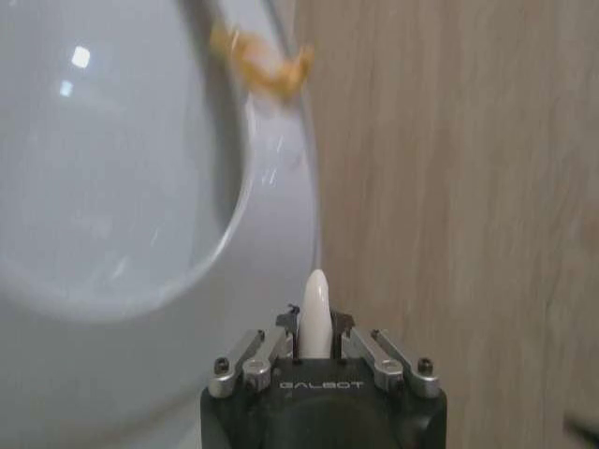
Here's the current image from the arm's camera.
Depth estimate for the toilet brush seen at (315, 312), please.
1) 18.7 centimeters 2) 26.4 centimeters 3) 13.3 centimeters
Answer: 1)
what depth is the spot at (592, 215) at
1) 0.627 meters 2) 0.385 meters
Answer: 2)
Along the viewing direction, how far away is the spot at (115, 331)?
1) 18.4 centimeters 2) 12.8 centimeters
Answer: 1)
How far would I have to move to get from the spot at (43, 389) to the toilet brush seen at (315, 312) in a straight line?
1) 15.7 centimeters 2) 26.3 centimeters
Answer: 1)
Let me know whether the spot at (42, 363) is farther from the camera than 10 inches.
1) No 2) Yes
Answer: 1)
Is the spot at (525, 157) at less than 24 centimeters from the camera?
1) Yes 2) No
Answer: 2)
